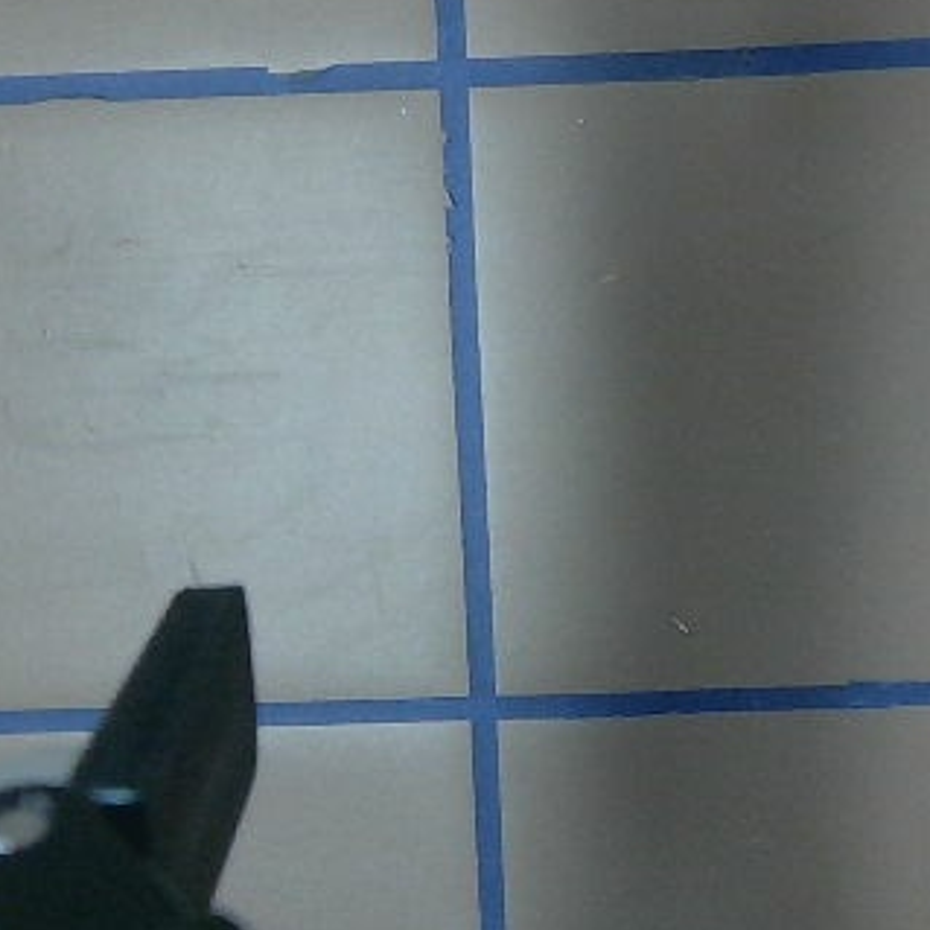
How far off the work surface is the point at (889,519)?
About 0 inches
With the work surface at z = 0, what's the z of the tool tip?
About 13 inches
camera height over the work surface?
About 19 inches
